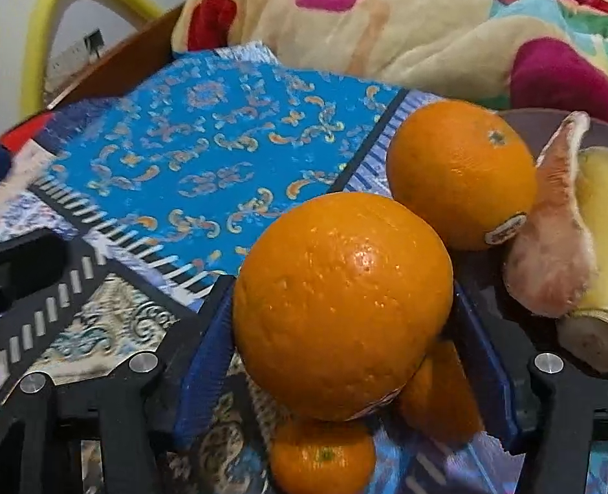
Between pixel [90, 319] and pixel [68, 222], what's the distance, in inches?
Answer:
roughly 2.8 inches
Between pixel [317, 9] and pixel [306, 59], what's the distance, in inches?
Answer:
roughly 2.9 inches
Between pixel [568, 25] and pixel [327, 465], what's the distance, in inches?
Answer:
roughly 23.3 inches
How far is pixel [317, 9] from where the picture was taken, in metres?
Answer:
roughly 0.447 metres
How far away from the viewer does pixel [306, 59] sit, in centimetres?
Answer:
roughly 45.3 centimetres
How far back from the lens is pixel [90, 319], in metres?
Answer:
roughly 0.169 metres
